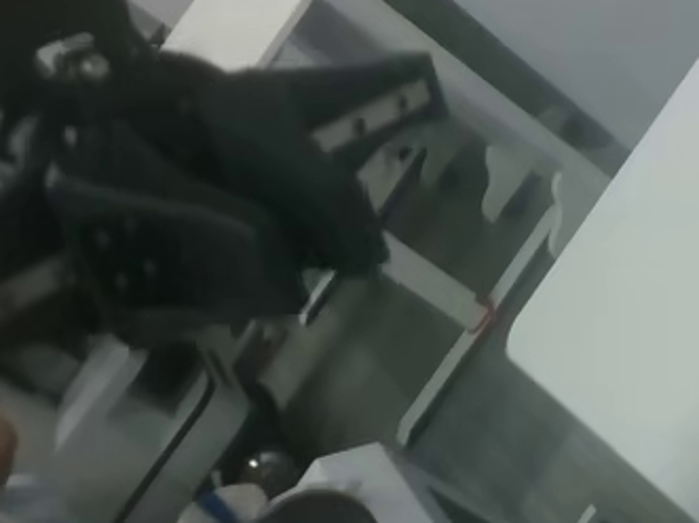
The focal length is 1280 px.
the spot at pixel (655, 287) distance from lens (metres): 0.8
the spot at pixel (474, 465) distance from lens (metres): 2.2
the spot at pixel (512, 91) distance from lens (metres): 2.4
